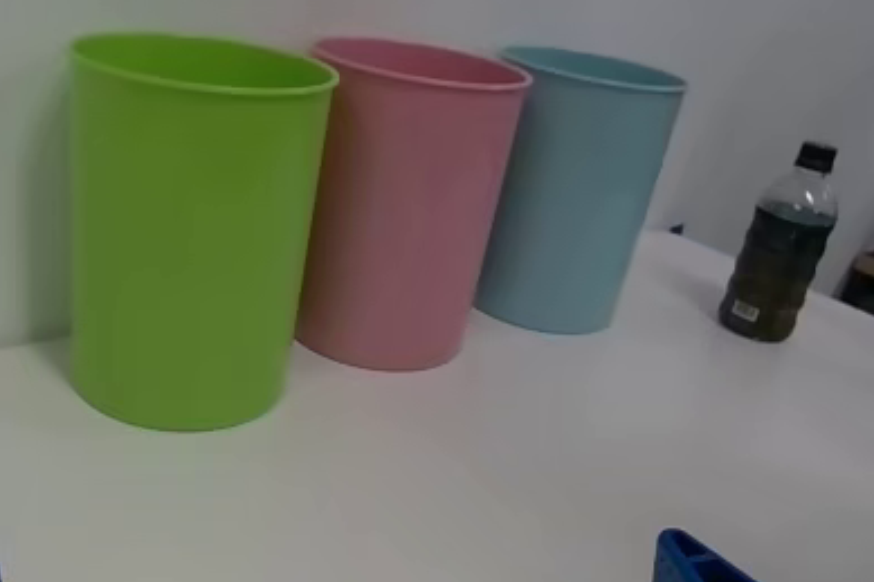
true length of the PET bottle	7.1 in
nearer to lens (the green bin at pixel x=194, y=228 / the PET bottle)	The green bin
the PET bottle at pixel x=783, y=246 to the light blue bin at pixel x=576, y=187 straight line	8.4 in
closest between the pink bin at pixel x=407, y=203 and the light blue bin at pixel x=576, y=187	The pink bin
